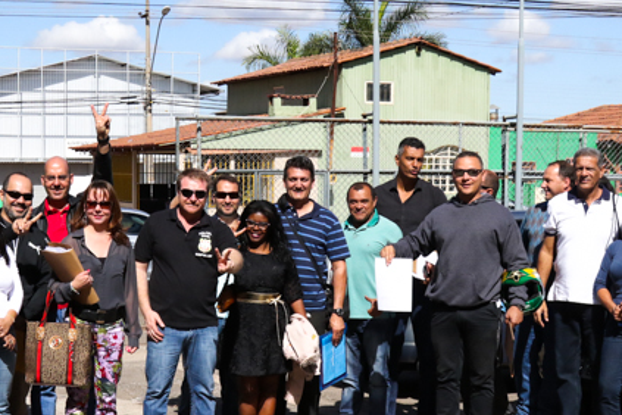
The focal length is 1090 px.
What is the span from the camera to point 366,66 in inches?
1702

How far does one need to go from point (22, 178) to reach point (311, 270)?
2.16m

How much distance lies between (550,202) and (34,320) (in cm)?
394

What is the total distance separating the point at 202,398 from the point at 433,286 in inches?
69.1

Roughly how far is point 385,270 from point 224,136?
20.7m

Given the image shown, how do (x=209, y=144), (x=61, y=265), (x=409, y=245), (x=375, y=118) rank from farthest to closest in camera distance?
(x=209, y=144), (x=375, y=118), (x=409, y=245), (x=61, y=265)

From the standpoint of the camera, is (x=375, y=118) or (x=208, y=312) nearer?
(x=208, y=312)

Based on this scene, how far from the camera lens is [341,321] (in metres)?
7.80

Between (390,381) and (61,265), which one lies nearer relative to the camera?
(61,265)

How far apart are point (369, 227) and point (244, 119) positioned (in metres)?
6.07

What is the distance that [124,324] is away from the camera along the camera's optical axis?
703 cm

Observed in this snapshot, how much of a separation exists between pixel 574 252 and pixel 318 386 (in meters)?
2.06

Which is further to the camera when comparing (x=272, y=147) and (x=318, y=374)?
(x=272, y=147)

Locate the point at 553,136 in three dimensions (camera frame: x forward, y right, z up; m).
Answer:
(33.71, 7.27, 2.12)

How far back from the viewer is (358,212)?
8189 mm

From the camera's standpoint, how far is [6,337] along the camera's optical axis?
6384mm

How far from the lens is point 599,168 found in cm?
806

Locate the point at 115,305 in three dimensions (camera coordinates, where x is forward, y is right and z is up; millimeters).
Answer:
(6882, -1253, -625)

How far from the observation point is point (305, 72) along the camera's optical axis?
144 ft

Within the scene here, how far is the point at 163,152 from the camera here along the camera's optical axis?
3279 cm

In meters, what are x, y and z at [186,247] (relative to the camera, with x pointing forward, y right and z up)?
(7.15, -0.83, -0.27)

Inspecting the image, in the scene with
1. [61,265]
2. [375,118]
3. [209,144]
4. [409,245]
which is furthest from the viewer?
[209,144]

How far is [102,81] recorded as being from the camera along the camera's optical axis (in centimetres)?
5362
